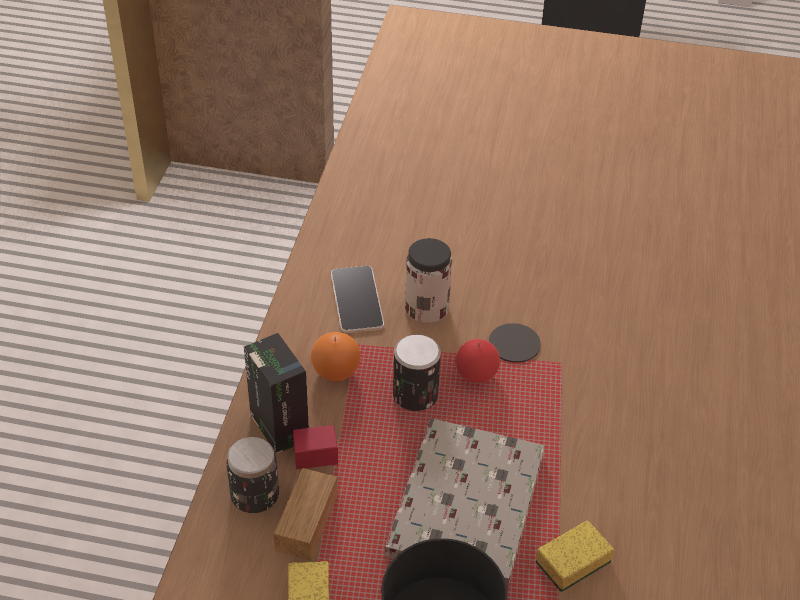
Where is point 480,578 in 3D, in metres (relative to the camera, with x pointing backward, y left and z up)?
(-1.744, -0.113, -0.393)

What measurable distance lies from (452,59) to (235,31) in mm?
979

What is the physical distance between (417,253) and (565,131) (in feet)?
2.045

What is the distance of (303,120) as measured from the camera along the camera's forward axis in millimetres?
3640

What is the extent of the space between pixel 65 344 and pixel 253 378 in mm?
1569

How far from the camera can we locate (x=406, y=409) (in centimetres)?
200.0

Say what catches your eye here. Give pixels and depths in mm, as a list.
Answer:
- can (416, 372): 1931 mm
- box (468, 492): 1858 mm

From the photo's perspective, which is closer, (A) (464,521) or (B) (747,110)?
(A) (464,521)

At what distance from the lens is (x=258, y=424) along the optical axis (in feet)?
6.453

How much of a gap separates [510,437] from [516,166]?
709 millimetres

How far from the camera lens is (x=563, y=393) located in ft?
6.684

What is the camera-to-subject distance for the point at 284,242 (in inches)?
142.23

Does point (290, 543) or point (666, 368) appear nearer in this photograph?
point (290, 543)

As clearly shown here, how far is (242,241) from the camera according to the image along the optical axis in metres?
3.612

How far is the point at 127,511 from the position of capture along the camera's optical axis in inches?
115.60

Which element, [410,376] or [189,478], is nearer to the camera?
[410,376]

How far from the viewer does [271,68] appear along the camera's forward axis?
3533mm

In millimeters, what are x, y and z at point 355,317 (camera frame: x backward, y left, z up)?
(-2139, 77, -30)
